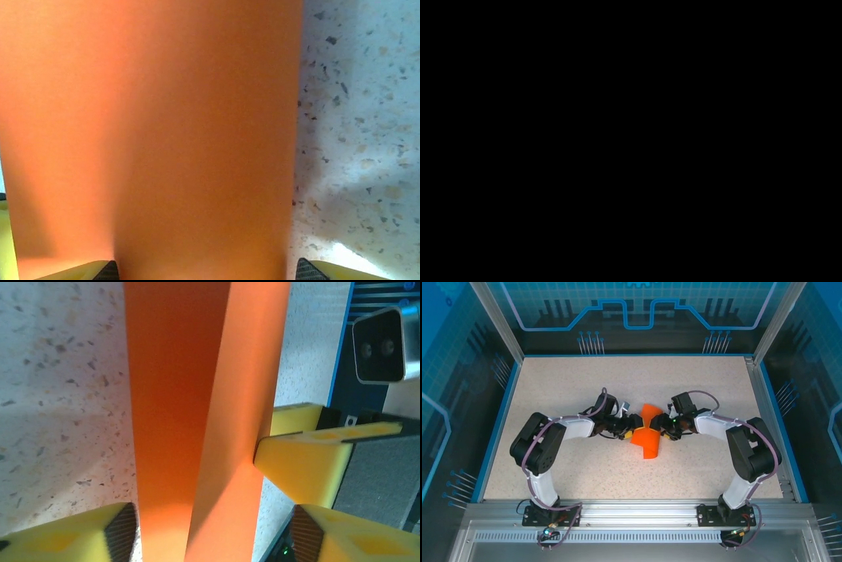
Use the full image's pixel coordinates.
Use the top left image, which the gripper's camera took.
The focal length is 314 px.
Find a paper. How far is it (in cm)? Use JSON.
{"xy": [147, 124], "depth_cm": 8.2}
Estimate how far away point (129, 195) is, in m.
0.090
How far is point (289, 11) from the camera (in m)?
0.077
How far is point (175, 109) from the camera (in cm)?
7.9
